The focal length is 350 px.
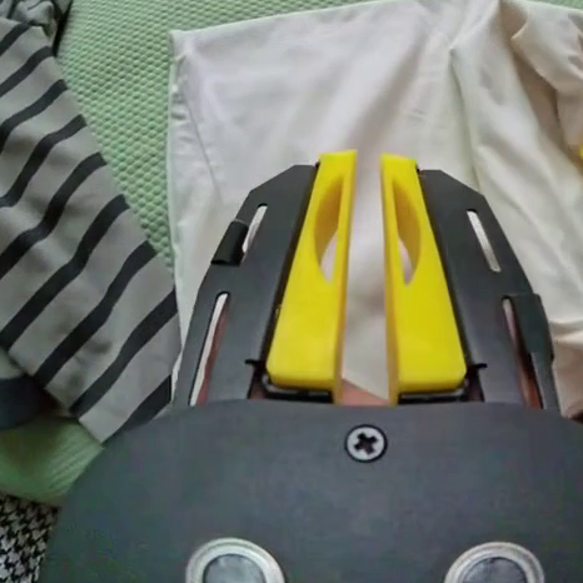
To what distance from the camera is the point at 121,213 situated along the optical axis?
0.757 feet

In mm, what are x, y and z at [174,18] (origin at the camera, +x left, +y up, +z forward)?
(117, 222, 238)

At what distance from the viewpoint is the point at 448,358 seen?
0.225ft

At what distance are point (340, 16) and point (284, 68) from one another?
69 mm

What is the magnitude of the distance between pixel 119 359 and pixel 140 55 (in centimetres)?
23.9

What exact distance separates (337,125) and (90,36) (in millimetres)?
252

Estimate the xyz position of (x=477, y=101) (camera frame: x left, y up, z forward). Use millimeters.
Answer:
(-130, 130, 198)

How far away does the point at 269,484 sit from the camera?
0.056 metres

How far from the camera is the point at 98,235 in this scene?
23.2 centimetres

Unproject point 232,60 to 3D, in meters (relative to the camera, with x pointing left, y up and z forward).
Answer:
(0.055, 0.174, 0.236)

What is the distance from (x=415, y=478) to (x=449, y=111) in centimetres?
25.1

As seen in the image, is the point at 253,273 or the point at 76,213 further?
the point at 76,213

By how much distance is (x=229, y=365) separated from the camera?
2.97 inches

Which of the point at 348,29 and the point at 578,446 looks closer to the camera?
the point at 578,446

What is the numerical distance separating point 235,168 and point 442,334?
8.22 inches

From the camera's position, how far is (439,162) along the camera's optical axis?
221mm

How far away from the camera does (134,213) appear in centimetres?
25.0

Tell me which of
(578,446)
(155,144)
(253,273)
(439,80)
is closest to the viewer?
(578,446)

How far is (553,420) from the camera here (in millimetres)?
50

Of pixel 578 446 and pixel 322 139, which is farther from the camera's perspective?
pixel 322 139

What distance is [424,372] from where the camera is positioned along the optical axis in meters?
0.068

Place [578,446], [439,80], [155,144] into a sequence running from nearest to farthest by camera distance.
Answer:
[578,446]
[439,80]
[155,144]

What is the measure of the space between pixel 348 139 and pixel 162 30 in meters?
0.193
